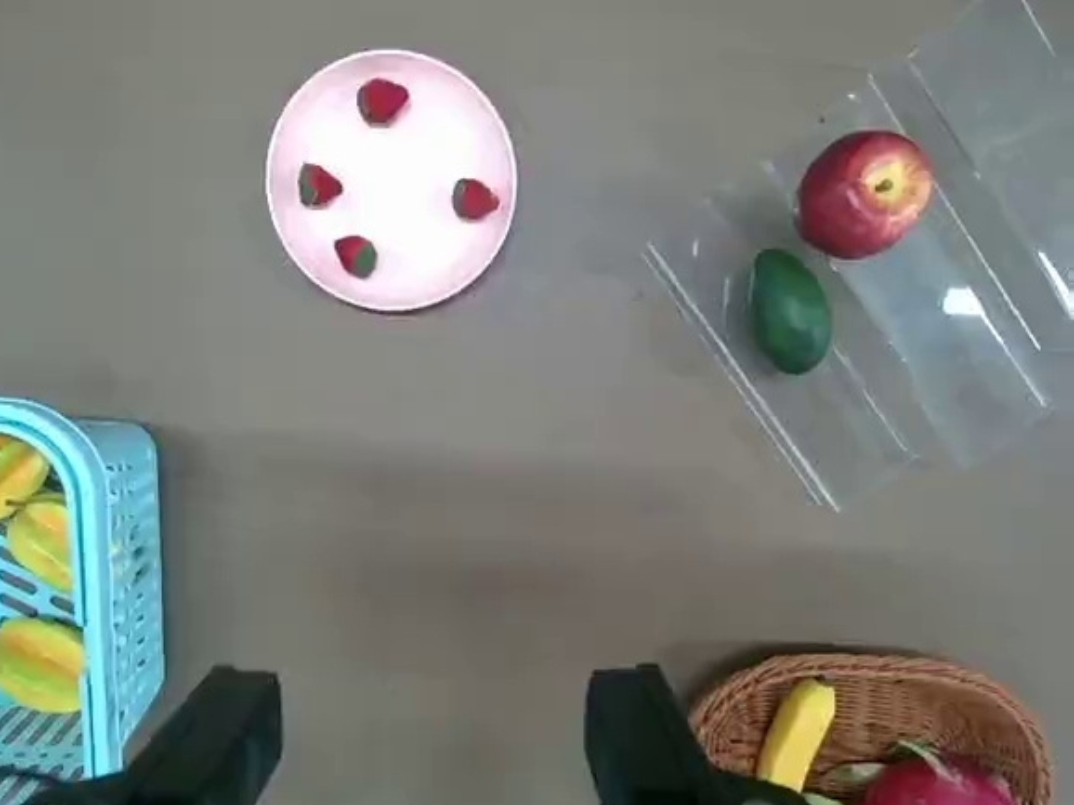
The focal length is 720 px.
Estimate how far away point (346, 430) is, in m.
0.622
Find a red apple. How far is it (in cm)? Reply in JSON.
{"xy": [864, 190], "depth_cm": 44.3}
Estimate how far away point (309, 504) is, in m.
0.633
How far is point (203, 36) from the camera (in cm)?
56.4
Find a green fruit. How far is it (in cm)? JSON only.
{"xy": [790, 311], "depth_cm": 53.3}
